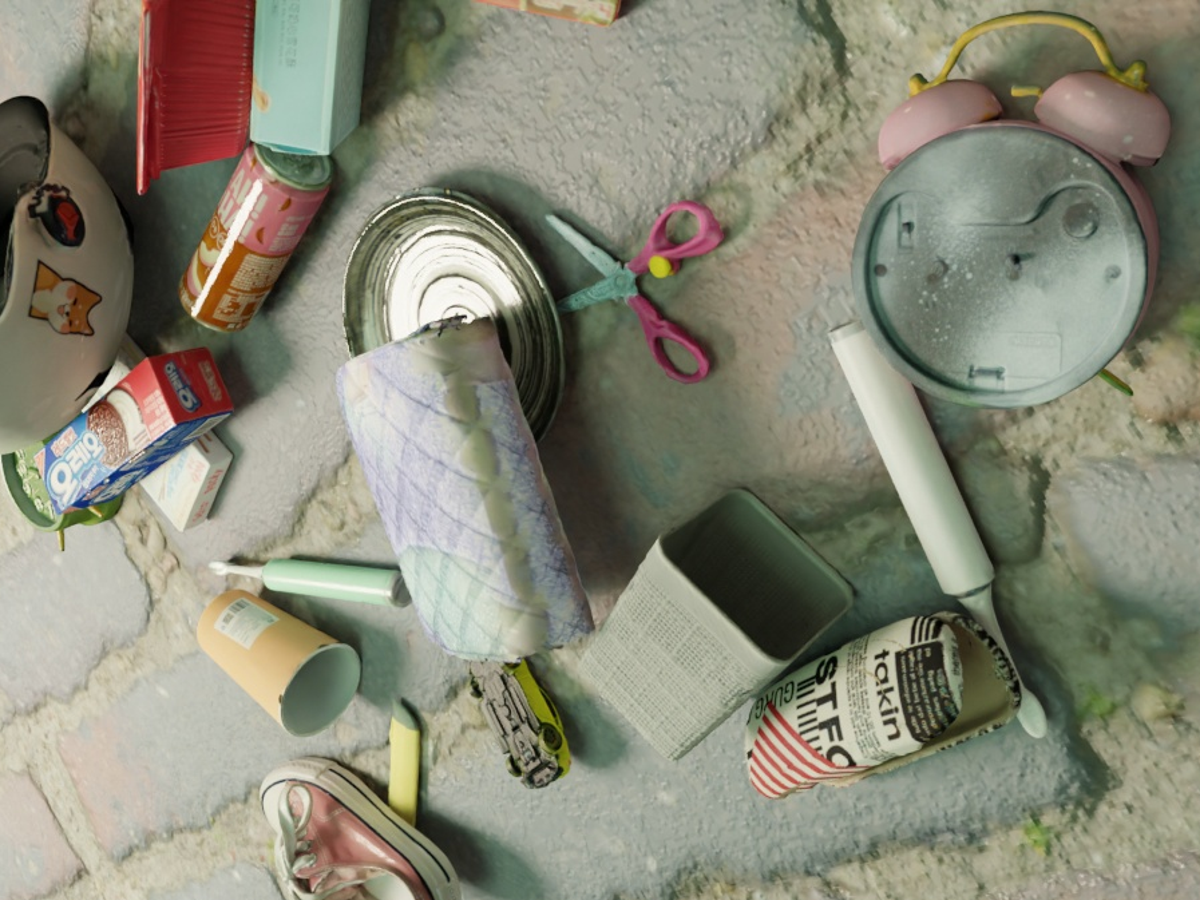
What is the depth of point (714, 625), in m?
0.621
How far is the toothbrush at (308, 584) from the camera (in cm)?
93.4
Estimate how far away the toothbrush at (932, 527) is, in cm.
59.1
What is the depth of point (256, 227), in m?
0.793
